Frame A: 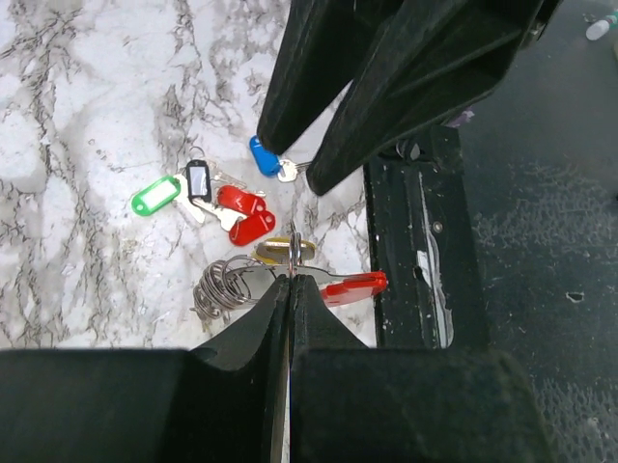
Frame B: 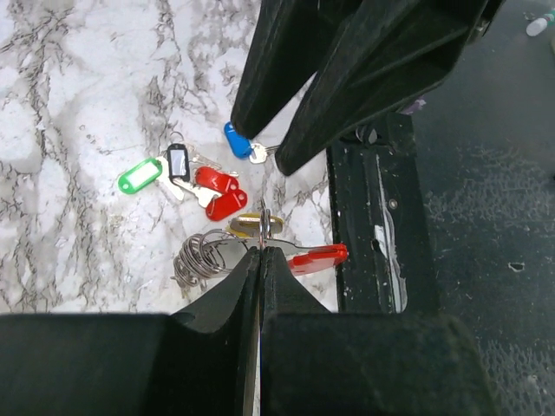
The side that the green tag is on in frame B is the left.
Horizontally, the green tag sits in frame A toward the left.
